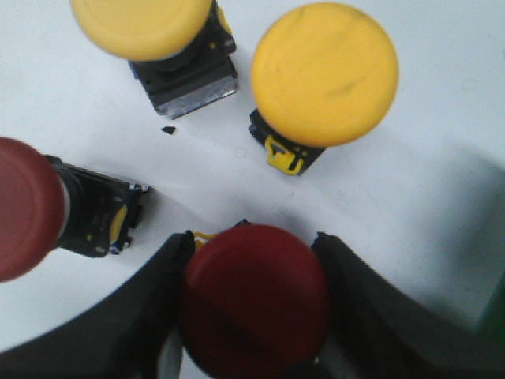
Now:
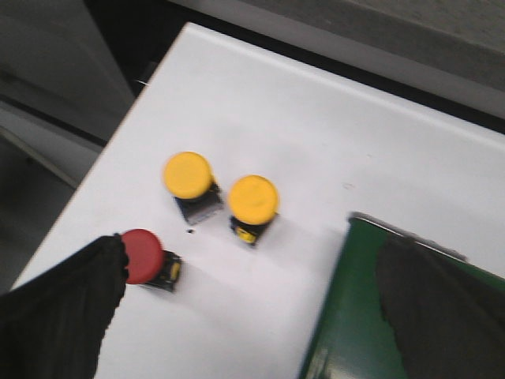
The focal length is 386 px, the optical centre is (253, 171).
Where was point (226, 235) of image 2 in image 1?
[243, 144]
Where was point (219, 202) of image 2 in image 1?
[233, 75]
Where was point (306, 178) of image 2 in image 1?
[423, 32]
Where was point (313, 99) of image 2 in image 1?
out of view
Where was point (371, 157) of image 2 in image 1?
out of view
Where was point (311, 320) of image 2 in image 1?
hidden
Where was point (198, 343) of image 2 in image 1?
hidden
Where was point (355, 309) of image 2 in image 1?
out of view
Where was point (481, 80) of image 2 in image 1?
out of view
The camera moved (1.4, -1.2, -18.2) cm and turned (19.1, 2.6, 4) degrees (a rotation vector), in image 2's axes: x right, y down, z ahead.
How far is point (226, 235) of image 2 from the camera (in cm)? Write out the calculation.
Same point in image 1: (243, 144)
Lens distortion: small
With the camera's turn undone = (243, 144) rotated by (-19.1, -2.6, -4) degrees = (227, 277)
Shift in y = 277 − 235 = 42 px
Pixels from centre = 277 − 171 = 106 px
Depth = (focal length × move down − pixels from centre × move ahead) / shift = (386 × (-1.2) − 106 × (-18.2)) / 42 = (-463.2 − (-1929.2)) / 42 = 1466 / 42 = 34.9 cm
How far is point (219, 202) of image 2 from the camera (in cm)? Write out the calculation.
Same point in image 1: (233, 75)
Lens distortion: small
With the camera's turn undone = (233, 75) rotated by (-19.1, -2.6, -4) degrees = (214, 208)
Shift in y = 208 − 202 = 6 px, too small to triangulate
Estimated depth ≈ 33.8 cm
